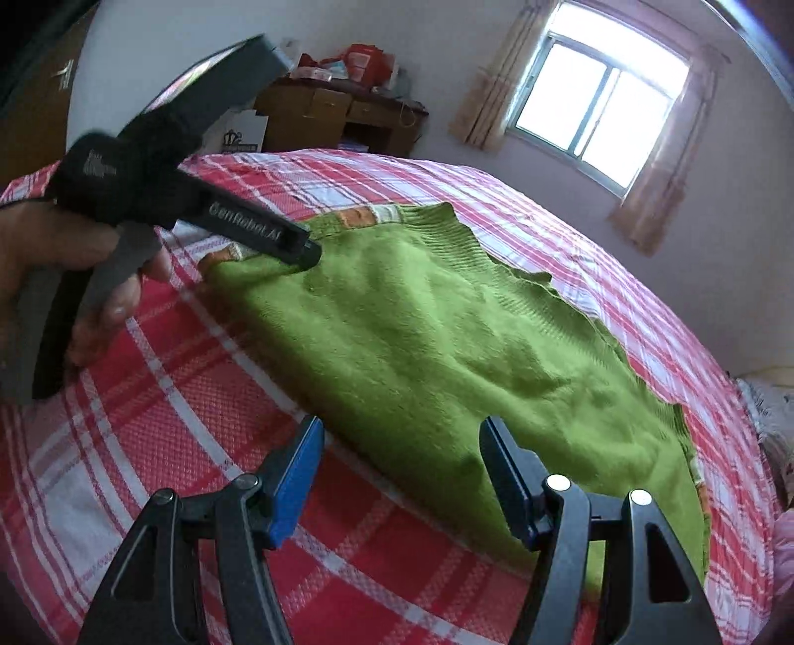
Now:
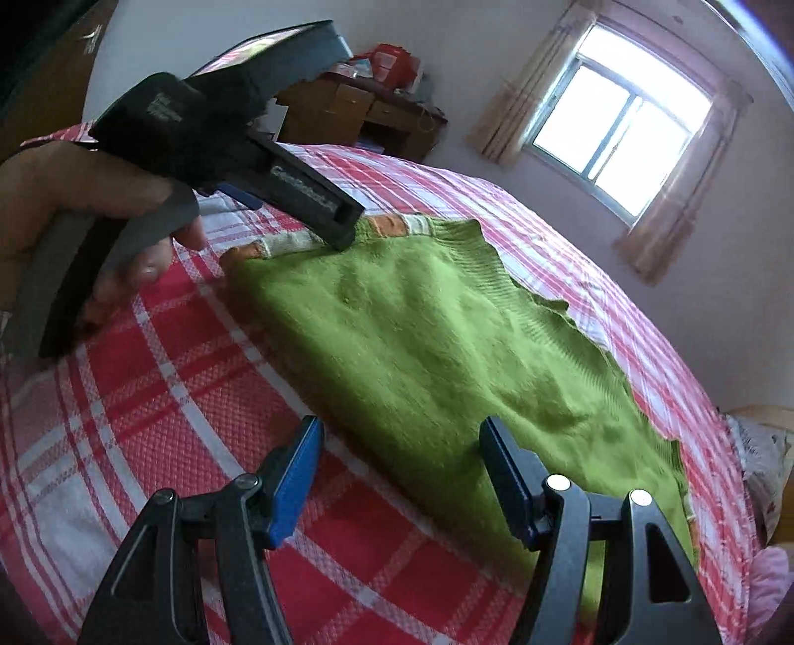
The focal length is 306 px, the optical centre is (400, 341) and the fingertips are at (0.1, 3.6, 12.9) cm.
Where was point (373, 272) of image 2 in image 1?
[339, 262]
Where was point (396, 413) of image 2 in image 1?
[351, 385]
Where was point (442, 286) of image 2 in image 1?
[407, 266]
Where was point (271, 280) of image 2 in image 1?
[240, 278]
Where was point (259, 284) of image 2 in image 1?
[230, 283]
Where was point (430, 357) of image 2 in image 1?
[389, 331]
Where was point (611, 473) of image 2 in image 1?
[601, 438]
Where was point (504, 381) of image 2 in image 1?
[471, 350]
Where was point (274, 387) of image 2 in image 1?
[247, 372]
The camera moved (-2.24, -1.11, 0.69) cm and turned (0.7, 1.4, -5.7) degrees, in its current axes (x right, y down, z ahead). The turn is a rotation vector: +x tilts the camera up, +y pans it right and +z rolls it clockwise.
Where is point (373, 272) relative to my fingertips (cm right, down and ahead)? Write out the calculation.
Same point in image 1: (339, 262)
Lens distortion: small
With the camera's turn undone = (339, 262) rotated by (-0.7, -1.4, 5.7) degrees = (339, 260)
Shift in x = 339 - 373 = -34 px
Pixels from centre = 339 - 400 = -61 px
Depth = (focal length · move right - pixels from centre · move ahead) / shift = (306 · (-2.24) - (-61) · 0.69) / (-34) = (-685.44 - (-42.09)) / (-34) = -643.35 / (-34) = 18.9 cm
Right of the camera = (x - centre x) · depth / focal length = (373 - 400) · 18.9 / 306 = -1.7 cm
Down from the camera = (y - centre y) · depth / focal length = (272 - 341) · 18.9 / 306 = -4.3 cm
From the fingertips = (right, down, depth) - fingertips = (-1.7, -4.3, 18.9) - (0.1, 3.6, 12.9) = (-1.8, -7.9, 6.0) cm
Would closing now pinch that exact spot? no
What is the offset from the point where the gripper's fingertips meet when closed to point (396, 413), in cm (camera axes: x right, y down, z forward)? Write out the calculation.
Same point in image 1: (351, 385)
Lens distortion: small
With the camera's turn undone = (351, 385) rotated by (-0.7, -1.4, 5.7) degrees = (339, 384)
Shift in x = 339 - 396 = -57 px
Pixels from centre = 339 - 400 = -61 px
Depth = (focal length · move right - pixels from centre · move ahead) / shift = (306 · (-2.24) - (-61) · 0.69) / (-57) = (-685.44 - (-42.09)) / (-57) = -643.35 / (-57) = 11.3 cm
Right of the camera = (x - centre x) · depth / focal length = (396 - 400) · 11.3 / 306 = -0.1 cm
Down from the camera = (y - centre y) · depth / focal length = (413 - 341) · 11.3 / 306 = 2.7 cm
From the fingertips = (right, down, depth) - fingertips = (-0.1, 2.7, 11.3) - (0.1, 3.6, 12.9) = (-0.2, -0.9, -1.6) cm
Would closing now pinch that exact spot? maybe
